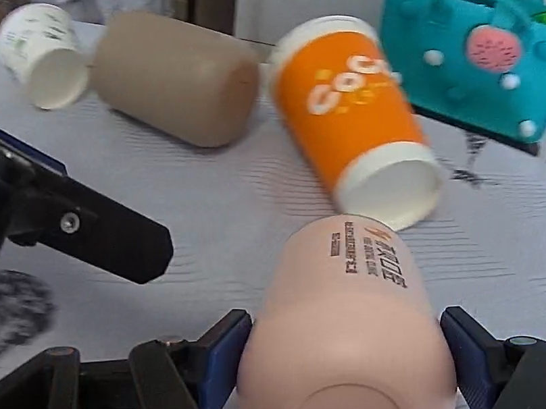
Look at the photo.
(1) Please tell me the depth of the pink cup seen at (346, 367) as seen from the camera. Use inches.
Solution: roughly 3.9 inches
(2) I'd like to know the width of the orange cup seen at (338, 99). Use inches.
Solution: roughly 2.7 inches
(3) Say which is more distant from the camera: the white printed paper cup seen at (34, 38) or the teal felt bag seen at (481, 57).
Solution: the teal felt bag
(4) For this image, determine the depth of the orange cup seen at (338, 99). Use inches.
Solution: roughly 11.2 inches
